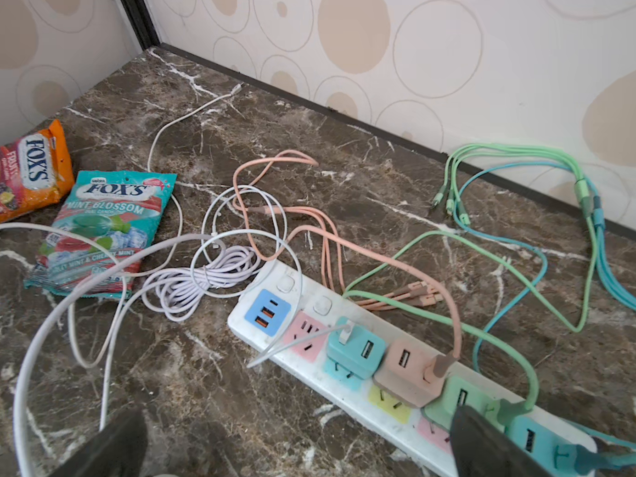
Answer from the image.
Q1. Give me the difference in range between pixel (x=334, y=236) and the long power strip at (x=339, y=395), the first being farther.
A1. 104 millimetres farther.

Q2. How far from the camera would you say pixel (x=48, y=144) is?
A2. About 409 millimetres.

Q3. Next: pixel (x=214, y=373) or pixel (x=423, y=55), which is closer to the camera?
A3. I'd say pixel (x=214, y=373).

